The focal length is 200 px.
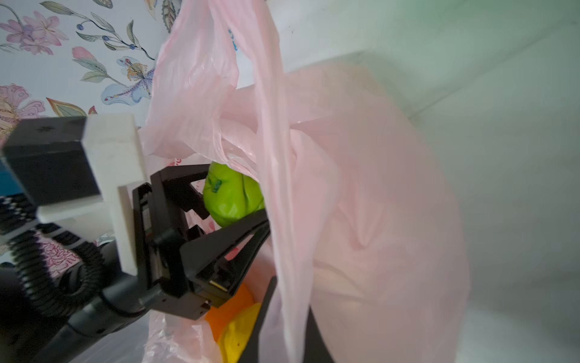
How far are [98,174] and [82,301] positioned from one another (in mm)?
97

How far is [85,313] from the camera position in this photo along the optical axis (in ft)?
0.436

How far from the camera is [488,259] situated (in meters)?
0.111

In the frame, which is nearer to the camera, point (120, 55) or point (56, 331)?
point (56, 331)

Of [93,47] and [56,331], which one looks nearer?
[56,331]

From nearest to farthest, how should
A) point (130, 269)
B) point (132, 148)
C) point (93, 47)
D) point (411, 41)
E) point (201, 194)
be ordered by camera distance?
point (132, 148), point (130, 269), point (411, 41), point (201, 194), point (93, 47)

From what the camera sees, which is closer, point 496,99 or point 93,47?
point 496,99

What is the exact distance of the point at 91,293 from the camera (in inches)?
5.29

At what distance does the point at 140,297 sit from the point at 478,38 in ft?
0.819

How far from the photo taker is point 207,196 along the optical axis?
15.8 centimetres

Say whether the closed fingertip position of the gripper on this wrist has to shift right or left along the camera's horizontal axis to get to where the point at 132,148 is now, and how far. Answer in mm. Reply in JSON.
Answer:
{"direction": "left", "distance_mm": 72}

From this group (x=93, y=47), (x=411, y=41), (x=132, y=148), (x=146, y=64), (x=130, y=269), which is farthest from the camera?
(x=146, y=64)

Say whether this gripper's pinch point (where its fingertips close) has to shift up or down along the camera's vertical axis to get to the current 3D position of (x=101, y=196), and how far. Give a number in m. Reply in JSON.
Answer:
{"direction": "up", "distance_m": 0.039}

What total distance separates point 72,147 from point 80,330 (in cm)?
12.6

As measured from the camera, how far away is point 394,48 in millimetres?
159

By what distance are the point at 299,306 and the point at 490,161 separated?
0.129 metres

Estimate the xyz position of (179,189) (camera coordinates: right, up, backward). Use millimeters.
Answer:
(-89, -15, -177)

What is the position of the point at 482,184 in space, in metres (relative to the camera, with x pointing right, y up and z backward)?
(0.114, -0.007, -0.115)

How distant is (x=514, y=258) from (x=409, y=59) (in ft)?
0.430

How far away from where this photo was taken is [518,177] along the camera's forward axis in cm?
10.7

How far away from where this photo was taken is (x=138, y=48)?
0.585 metres

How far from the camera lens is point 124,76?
569 mm

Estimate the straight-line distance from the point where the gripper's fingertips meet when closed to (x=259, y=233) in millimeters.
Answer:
65

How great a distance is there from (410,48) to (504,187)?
0.347ft

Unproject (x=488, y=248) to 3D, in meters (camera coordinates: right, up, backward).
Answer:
(0.113, -0.040, -0.111)

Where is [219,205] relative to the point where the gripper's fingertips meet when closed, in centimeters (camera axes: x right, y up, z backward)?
(-4.6, 2.7, -5.8)

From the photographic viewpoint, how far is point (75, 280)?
14.1 cm
